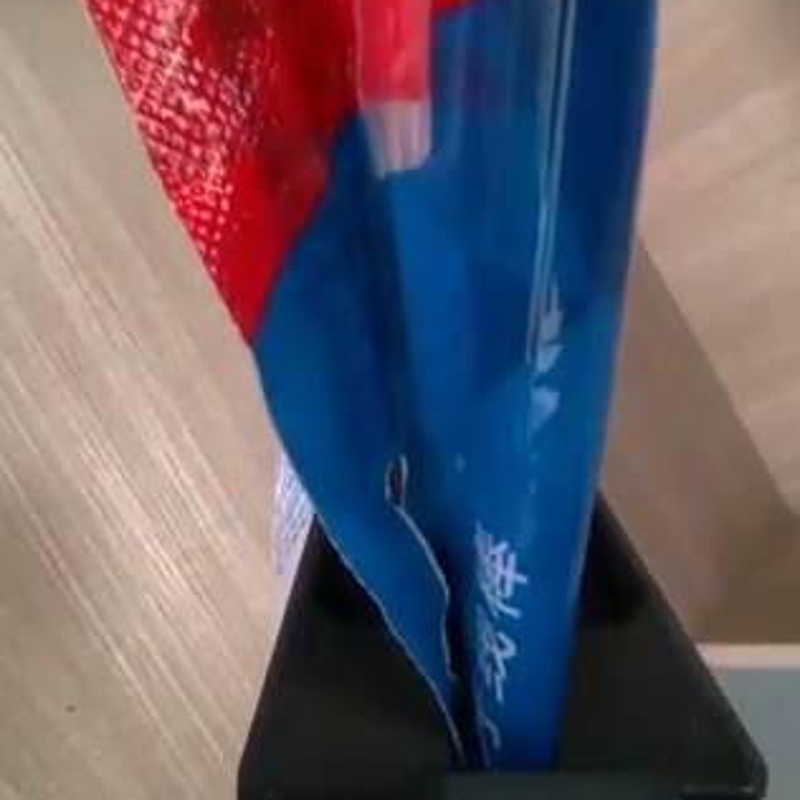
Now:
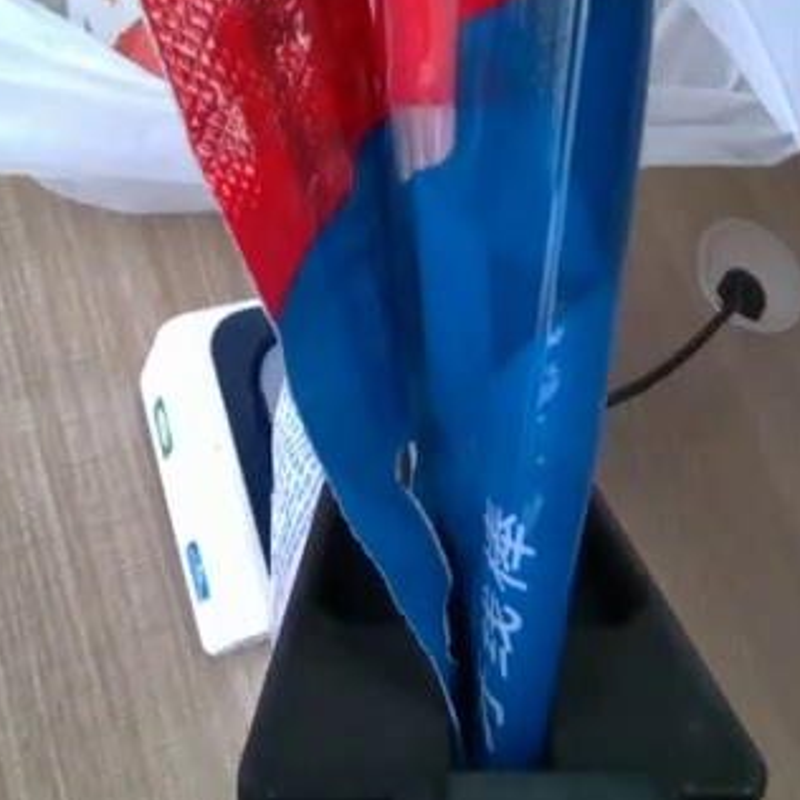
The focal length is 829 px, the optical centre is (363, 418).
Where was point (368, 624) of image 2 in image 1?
on the gripper
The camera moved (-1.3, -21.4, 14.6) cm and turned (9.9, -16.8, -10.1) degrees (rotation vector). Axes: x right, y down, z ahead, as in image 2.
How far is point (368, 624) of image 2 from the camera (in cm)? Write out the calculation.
In image 1: it moves with the camera, so can't triangulate
Depth by eye ≈ 8.9 cm
